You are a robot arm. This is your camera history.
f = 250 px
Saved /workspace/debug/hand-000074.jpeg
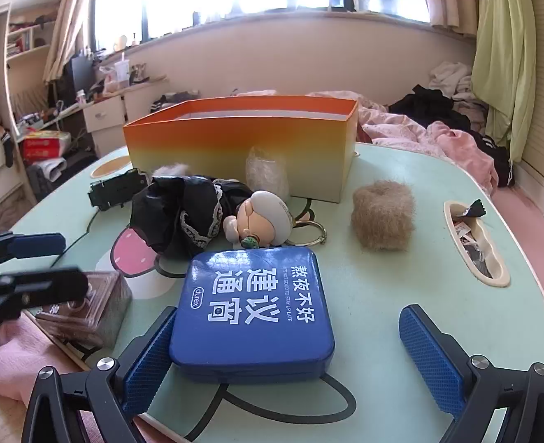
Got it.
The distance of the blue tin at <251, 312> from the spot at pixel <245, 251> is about 3.6 cm.
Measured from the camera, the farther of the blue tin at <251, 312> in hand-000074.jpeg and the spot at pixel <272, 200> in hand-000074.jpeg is the spot at pixel <272, 200> in hand-000074.jpeg.
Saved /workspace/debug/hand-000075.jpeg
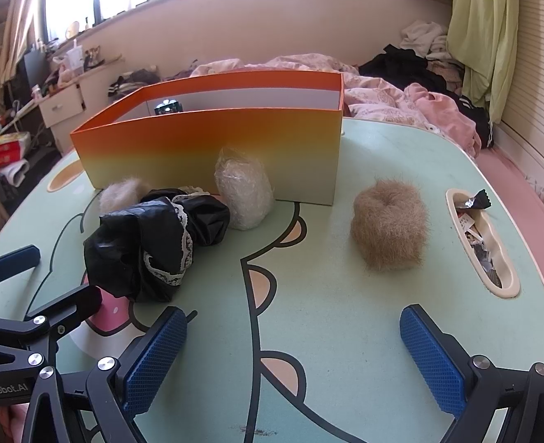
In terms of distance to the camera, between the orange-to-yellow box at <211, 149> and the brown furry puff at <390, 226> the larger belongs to the orange-to-yellow box.
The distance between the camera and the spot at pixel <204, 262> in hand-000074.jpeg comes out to 11.8 cm.
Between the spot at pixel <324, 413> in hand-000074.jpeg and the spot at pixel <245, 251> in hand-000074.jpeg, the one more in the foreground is the spot at pixel <324, 413> in hand-000074.jpeg.
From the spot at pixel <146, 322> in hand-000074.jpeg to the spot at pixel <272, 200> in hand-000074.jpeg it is 9.9 cm.
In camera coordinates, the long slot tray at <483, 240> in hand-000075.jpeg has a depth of 14.7 cm.
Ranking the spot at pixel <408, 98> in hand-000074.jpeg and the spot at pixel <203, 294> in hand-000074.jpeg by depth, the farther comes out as the spot at pixel <408, 98> in hand-000074.jpeg.
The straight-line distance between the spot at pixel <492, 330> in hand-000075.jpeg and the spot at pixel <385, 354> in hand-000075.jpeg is 7.0 cm.
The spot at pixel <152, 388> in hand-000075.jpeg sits 7.0 cm from the camera.
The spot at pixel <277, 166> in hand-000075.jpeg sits 15.8 cm from the camera.
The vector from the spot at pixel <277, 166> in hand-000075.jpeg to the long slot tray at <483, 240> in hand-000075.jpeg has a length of 16.7 cm.
